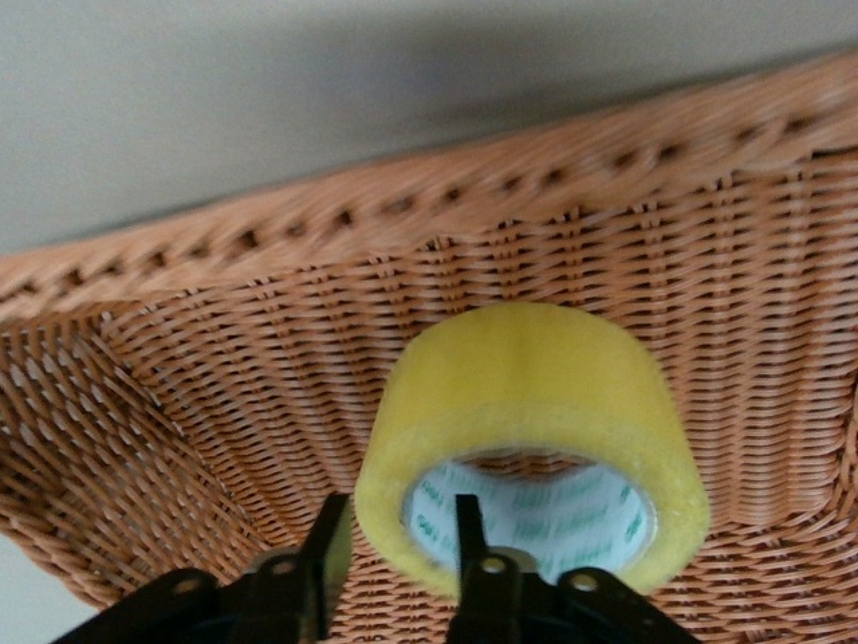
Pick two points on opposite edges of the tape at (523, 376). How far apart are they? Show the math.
Actual span ≈ 9.1 cm
Edge pixels: (368, 450), (688, 446)
Apparent span = sqrt((688 - 368)^2 + (450 - 446)^2) = 320 px
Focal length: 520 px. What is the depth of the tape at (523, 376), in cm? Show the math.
Depth = focal length * actual span / apparent span = 520 * 9.1 / 320 = 14.8 cm
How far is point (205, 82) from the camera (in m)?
0.151
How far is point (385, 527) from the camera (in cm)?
16.5
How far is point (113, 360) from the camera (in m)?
0.205
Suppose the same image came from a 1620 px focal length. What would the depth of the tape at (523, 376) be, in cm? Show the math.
Depth = focal length * actual span / apparent span = 1620 * 9.1 / 320 = 46.1 cm
